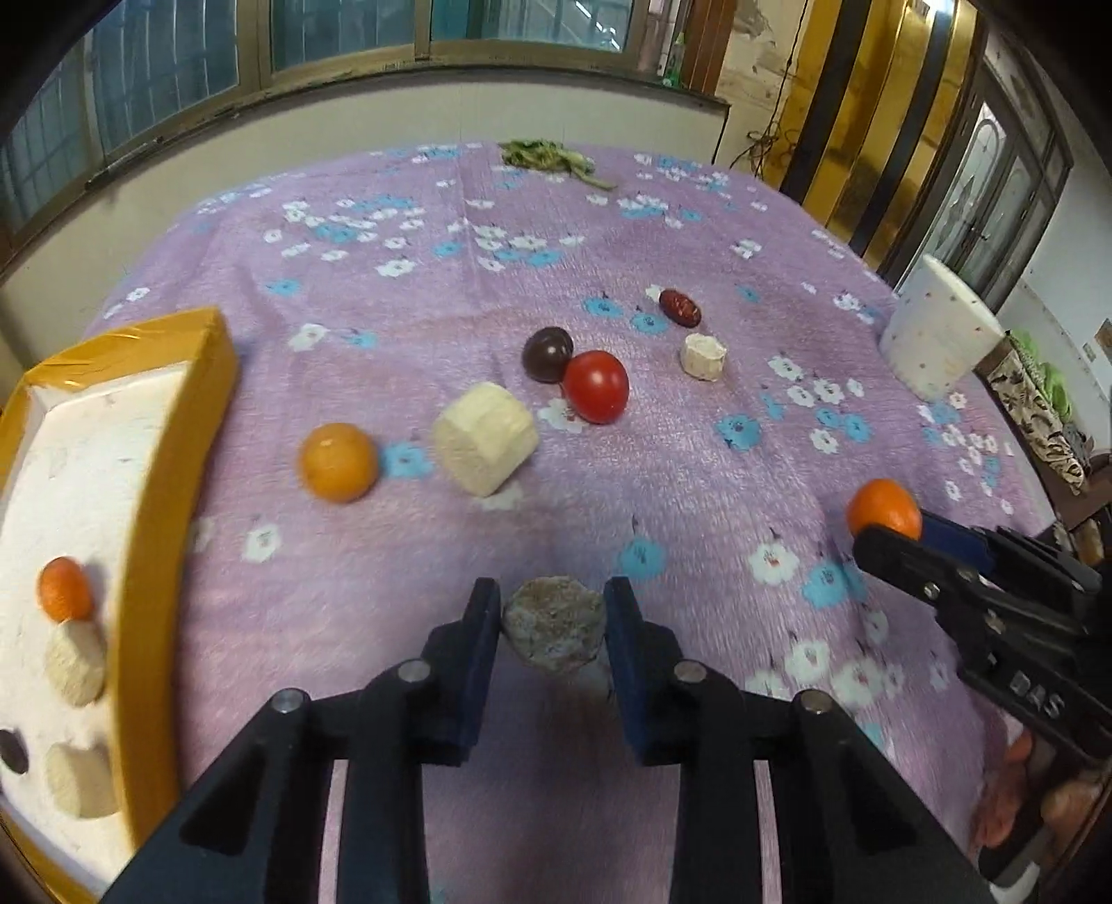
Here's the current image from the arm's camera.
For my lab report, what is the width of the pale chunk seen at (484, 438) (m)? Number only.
0.041
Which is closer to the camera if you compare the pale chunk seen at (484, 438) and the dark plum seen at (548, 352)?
pale chunk
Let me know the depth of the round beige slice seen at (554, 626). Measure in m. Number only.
0.108
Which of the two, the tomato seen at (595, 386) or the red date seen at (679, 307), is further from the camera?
red date
